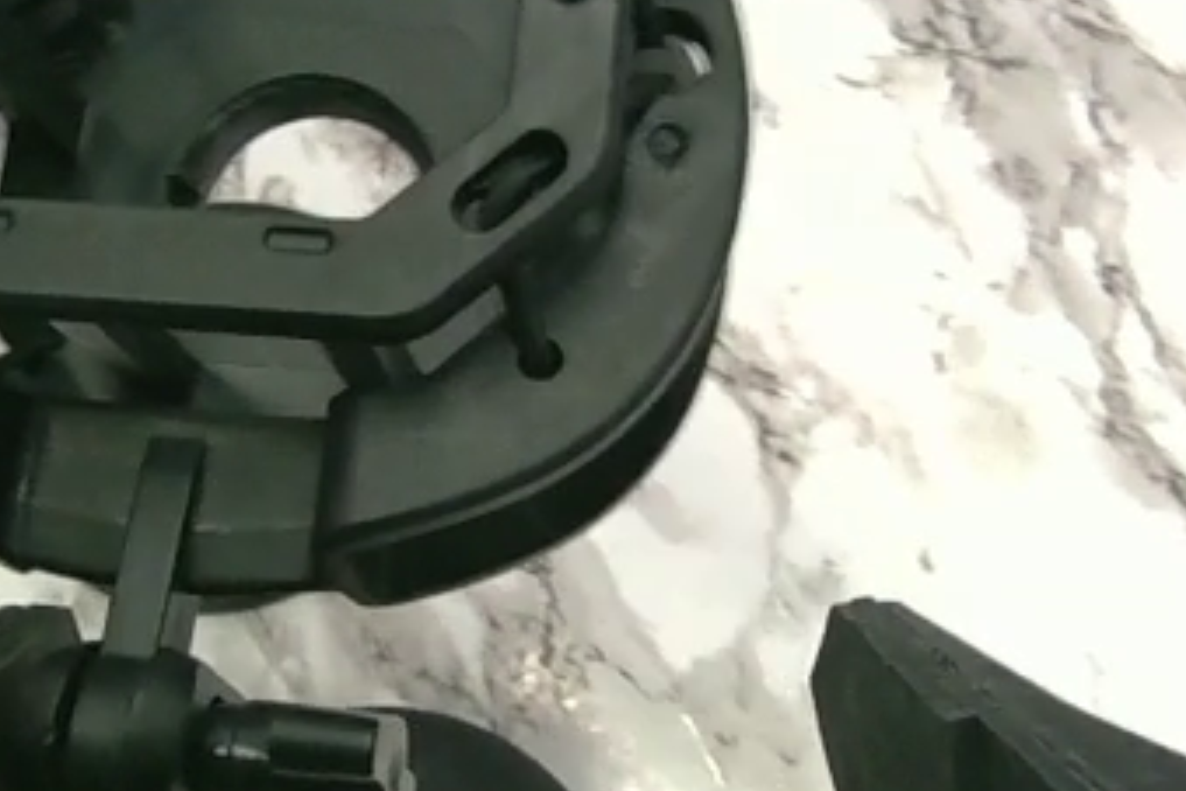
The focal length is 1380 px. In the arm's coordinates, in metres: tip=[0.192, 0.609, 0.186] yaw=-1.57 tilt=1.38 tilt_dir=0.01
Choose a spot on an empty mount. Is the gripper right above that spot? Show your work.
Empty mount: pixel (432, 484)
Spot straight below the gripper: (449, 640)
Error right in the picture ≈ 0.000 m
Error up in the picture ≈ 0.005 m
Picture right, in the arm's axes = (cos(yaw), sin(yaw)) = (cos(-1.57), sin(-1.57)) = (0.001, -1.000)
Picture up, in the arm's axes = (-sin(yaw), cos(yaw)) = (1.000, 0.001)
Move = error right × picture right + error up × picture up = 0.000 × (0.001, -1.000) + 0.005 × (1.000, 0.001) = (0.005, 0.000) m
Goal = tip + move = (0.192, 0.609) + (0.005, 0.000) = (0.197, 0.609) m
Distance to move = √(0.005² + 0.000²) = 0.005 m
Lined up (within 0.02 m)? 0.005 < 0.02, so yes
